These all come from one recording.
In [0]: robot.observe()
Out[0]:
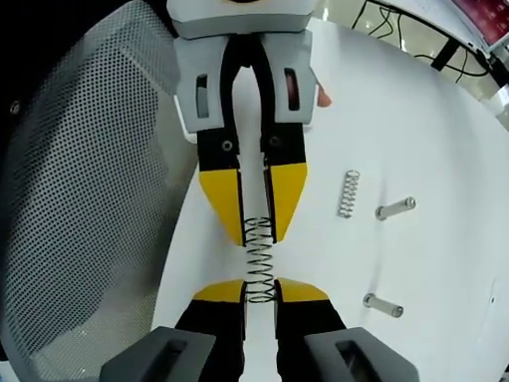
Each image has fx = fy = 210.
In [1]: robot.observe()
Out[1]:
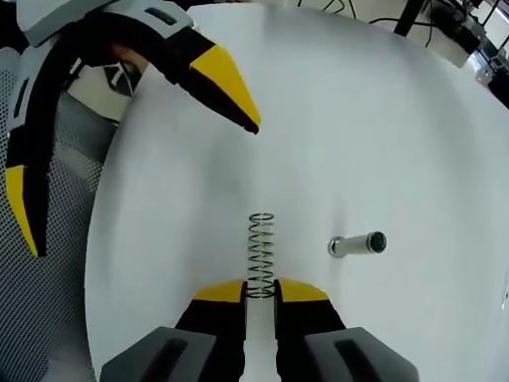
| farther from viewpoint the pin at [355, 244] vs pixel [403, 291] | Pixel [403, 291] |
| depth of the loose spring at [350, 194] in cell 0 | 0.215 meters |
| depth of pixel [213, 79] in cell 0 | 0.103 meters |
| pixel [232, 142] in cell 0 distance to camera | 0.110 meters |
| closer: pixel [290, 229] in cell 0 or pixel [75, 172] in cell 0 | Pixel [75, 172] in cell 0 |
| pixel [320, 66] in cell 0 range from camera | 0.271 meters |
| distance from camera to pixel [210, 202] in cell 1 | 0.157 meters |
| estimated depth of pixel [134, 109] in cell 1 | 0.187 meters |
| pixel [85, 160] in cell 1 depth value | 0.157 meters |
